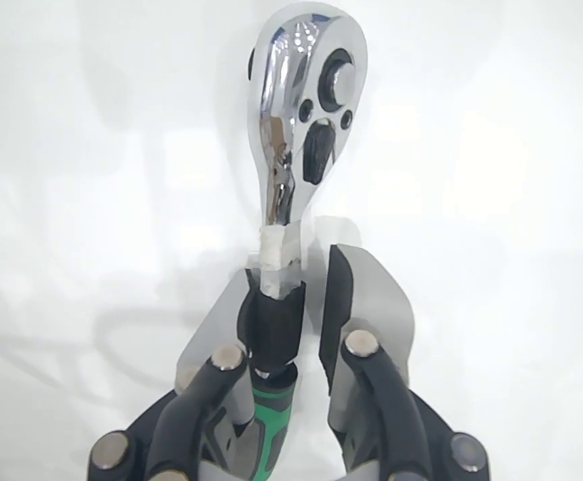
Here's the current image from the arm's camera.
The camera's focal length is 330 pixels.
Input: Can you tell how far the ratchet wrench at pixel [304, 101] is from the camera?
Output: Depth: 8.3 cm.
